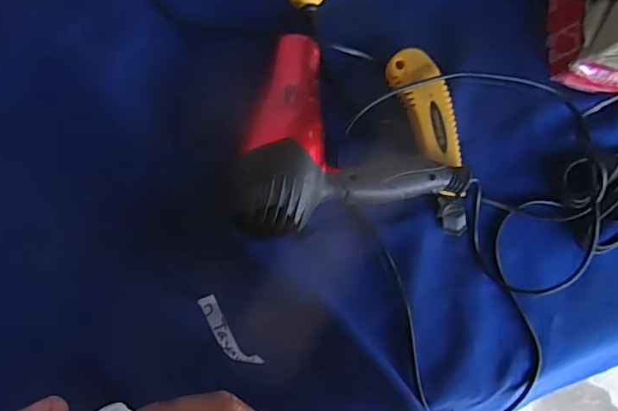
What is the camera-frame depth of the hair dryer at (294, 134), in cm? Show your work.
Edges: (233, 176), (469, 176)
Physical size across the view ≈ 17.4 cm
Apparent size = 469 - 233 = 236 px
Focal length ≈ 510 px
Depth = focal length × physical size / apparent size = 510 × 17.4 / 236 = 37.6 cm
